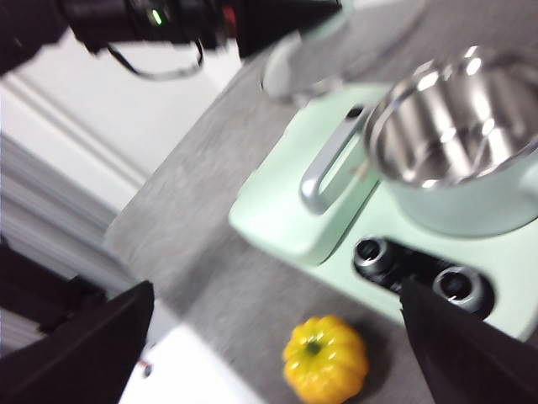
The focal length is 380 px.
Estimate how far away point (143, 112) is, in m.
1.489
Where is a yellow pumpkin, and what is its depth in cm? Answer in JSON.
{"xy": [324, 355], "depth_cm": 35.5}
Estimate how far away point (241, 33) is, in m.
0.292
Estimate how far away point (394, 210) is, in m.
0.400
